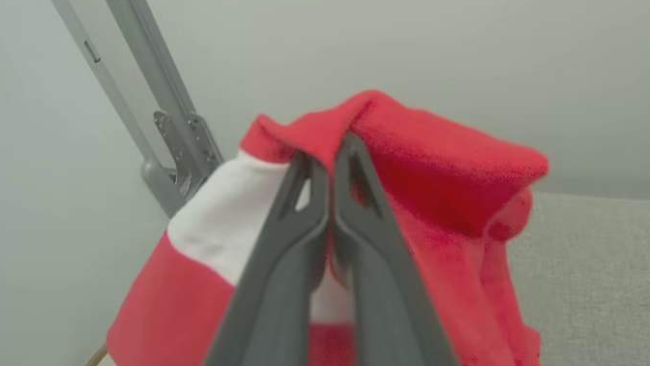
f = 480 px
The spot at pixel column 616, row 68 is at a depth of 59.7 cm.
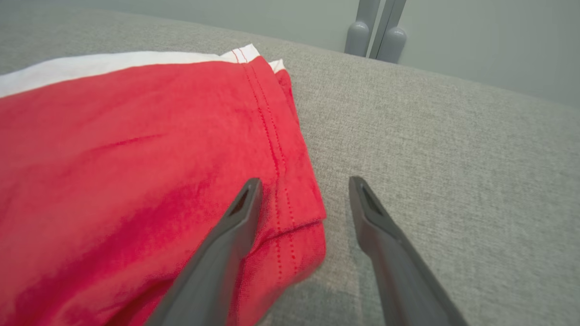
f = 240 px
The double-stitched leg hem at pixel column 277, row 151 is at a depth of 12.5 cm.
